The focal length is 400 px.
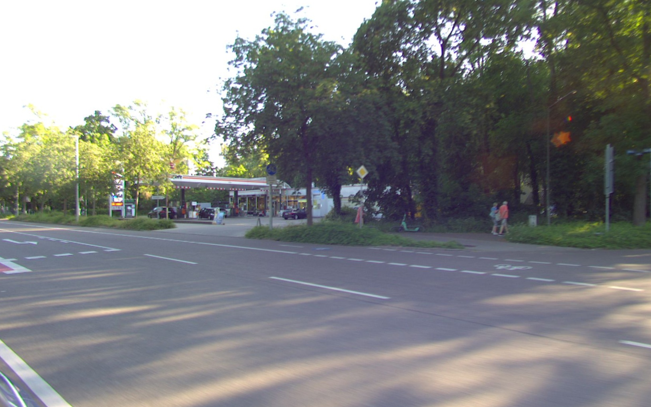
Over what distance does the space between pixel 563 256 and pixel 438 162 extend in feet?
38.6

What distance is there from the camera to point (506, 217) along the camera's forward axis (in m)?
20.1

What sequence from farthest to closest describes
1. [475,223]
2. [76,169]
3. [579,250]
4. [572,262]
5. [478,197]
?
[76,169], [478,197], [475,223], [579,250], [572,262]

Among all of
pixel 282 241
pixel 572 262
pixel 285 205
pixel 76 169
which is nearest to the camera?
pixel 572 262

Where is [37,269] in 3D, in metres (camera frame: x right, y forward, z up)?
(-7.05, 9.88, -1.56)

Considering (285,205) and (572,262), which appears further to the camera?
(285,205)

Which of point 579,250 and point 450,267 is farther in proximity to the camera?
point 579,250

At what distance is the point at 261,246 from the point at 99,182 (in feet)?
100

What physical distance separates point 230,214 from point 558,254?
164 feet

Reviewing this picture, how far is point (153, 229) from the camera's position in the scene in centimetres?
2833

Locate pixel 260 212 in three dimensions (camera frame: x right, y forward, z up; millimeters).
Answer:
(-11006, 67235, -1436)

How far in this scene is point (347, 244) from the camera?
15479mm

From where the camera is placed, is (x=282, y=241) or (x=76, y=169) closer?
(x=282, y=241)

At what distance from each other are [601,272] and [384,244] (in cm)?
743

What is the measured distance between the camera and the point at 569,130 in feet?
81.0

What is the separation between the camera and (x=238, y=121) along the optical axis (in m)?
15.4

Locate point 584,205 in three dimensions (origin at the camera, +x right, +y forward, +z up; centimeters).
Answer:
(1911, 2884, -11)

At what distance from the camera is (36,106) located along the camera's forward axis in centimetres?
7118

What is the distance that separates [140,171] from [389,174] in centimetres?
1809

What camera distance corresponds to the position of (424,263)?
10350 millimetres

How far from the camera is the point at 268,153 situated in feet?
62.0

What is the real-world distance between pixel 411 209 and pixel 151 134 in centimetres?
2215

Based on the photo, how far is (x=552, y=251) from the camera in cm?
1394
